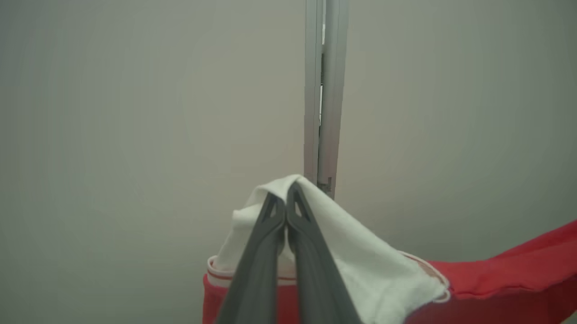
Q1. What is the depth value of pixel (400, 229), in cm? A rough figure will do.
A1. 60 cm

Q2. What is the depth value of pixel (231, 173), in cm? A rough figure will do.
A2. 42 cm

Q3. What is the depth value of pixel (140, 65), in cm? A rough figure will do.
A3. 32 cm

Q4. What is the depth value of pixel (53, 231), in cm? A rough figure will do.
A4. 36 cm

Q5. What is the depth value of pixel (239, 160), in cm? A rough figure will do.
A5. 42 cm

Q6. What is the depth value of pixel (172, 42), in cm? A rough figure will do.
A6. 33 cm

